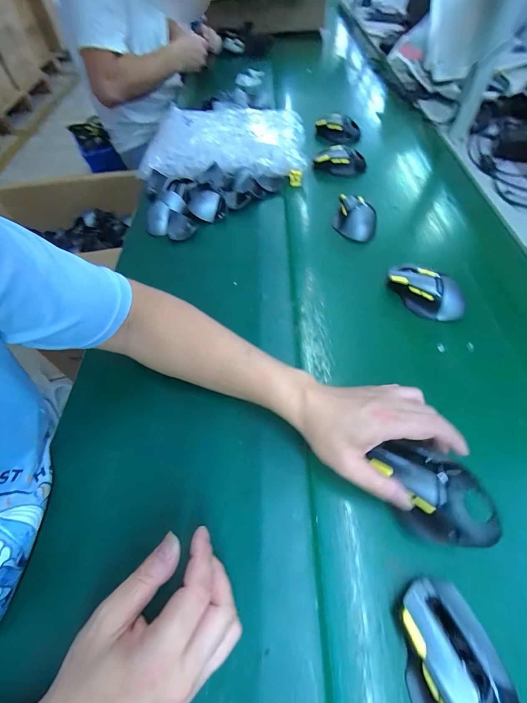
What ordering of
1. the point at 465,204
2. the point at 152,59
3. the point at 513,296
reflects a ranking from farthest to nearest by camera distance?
the point at 152,59 → the point at 465,204 → the point at 513,296

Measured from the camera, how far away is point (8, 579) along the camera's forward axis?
26.5 centimetres

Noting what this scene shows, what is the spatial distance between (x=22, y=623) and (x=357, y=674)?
0.297 metres

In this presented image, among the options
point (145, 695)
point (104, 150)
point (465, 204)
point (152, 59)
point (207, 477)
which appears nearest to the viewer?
point (145, 695)

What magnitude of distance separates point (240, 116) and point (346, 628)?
0.940 m

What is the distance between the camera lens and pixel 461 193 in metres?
0.618

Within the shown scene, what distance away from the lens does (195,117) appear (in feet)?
2.301

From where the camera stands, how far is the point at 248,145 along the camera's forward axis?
26.20 inches

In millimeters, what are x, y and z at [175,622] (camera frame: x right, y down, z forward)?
(-58, 177, 203)

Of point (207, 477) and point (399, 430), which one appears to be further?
point (207, 477)

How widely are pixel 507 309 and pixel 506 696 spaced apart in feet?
1.454

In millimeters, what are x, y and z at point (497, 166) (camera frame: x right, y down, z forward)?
(477, -375, 631)

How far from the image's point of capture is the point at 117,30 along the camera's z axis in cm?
85.1

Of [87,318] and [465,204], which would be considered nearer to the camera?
[87,318]

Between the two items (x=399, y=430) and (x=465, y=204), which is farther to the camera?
(x=465, y=204)

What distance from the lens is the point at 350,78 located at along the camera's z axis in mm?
1053

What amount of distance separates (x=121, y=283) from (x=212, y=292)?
17.6 cm

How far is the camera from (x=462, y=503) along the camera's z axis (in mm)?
264

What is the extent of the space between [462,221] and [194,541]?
68.4 cm

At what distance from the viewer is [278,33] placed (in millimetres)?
1280

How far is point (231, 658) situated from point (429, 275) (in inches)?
19.21

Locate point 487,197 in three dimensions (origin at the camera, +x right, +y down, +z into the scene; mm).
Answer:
(430, -296, 595)

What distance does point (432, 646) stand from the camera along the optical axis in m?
0.240
